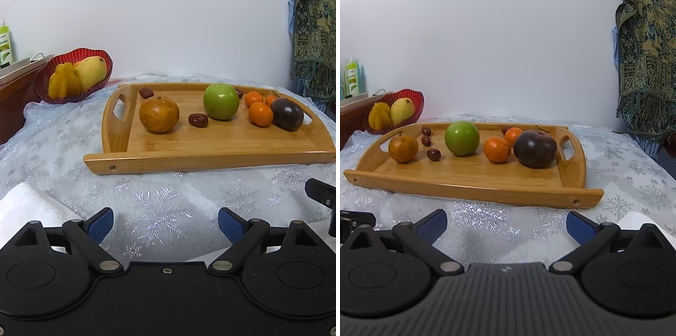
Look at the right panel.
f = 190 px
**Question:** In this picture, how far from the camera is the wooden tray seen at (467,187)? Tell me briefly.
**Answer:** The wooden tray seen at (467,187) sits 20.9 cm from the camera.

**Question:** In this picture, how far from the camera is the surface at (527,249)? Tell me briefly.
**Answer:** The surface at (527,249) sits 17.0 cm from the camera.

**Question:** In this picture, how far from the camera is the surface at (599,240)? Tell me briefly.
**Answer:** The surface at (599,240) sits 7.3 cm from the camera.

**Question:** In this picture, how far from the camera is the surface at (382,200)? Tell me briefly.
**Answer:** The surface at (382,200) sits 21.9 cm from the camera.

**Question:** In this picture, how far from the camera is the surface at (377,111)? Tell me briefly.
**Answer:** The surface at (377,111) sits 42.2 cm from the camera.

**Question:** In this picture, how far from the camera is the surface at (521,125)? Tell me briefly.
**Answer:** The surface at (521,125) sits 42.1 cm from the camera.

